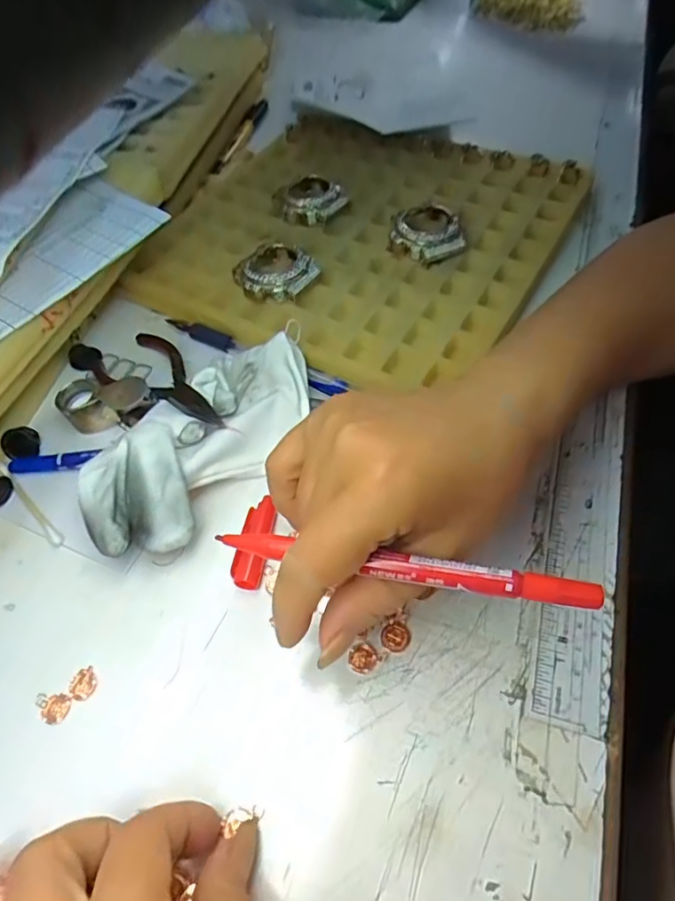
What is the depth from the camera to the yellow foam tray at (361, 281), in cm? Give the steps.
Opposite edges: (144, 245), (521, 315)
True size across the view ~ 27.0 cm
Size in pixels = sqrt((521 - 144)**2 + (315 - 245)**2) = 383 px
Focal length ~ 530 px
Depth = focal length * true size / size in pixels = 530 * 27.0 / 383 = 37.4 cm
